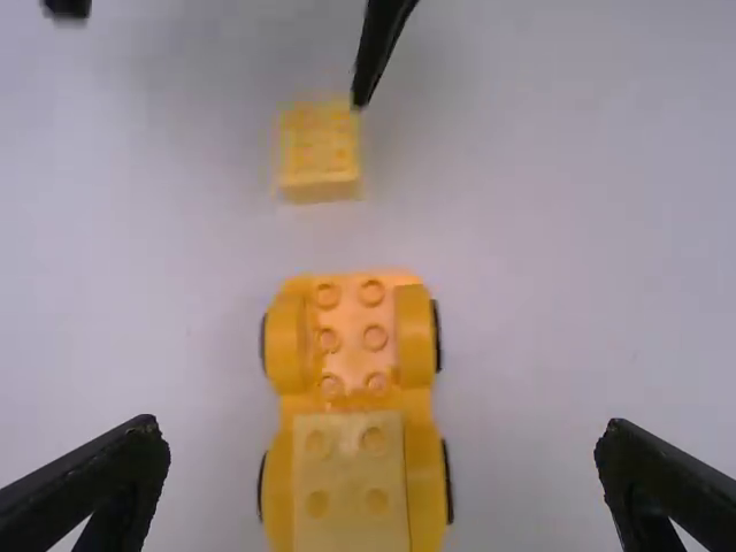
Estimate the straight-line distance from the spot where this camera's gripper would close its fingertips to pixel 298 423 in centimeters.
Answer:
4.4

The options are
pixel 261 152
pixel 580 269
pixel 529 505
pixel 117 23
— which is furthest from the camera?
pixel 117 23

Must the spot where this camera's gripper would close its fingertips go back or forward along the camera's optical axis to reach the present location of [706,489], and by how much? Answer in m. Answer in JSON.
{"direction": "back", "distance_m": 0.030}

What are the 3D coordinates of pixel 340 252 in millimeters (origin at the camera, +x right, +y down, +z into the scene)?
(-15, -12, 186)

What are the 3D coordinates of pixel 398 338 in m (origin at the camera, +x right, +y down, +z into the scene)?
(0.007, 0.019, 0.144)

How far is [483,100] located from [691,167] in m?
0.092

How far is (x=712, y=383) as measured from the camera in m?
0.165

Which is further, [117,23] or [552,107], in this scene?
[117,23]

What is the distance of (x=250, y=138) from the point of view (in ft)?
0.665

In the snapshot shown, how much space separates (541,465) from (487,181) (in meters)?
0.113

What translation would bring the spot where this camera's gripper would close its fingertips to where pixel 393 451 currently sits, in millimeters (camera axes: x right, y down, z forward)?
(4, 15, 34)

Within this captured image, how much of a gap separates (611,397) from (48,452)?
215 mm

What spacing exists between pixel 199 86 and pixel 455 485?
0.679ft

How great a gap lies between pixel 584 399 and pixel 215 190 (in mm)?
173

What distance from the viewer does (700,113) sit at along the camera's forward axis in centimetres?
19.3

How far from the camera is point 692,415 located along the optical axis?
16.2cm

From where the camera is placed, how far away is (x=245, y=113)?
20.6cm

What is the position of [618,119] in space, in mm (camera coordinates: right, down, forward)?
(105, -71, 195)

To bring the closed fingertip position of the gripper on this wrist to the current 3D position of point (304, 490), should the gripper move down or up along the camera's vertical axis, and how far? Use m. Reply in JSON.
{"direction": "down", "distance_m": 0.024}

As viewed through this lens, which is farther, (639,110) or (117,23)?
(117,23)

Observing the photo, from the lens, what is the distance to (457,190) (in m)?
0.190

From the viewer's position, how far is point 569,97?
0.199 m

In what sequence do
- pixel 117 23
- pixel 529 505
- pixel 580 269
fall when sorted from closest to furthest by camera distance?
pixel 529 505, pixel 580 269, pixel 117 23

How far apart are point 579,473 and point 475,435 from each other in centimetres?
3.8

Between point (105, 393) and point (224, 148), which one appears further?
point (224, 148)

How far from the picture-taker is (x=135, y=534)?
8.4 centimetres

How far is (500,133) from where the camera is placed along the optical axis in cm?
19.6
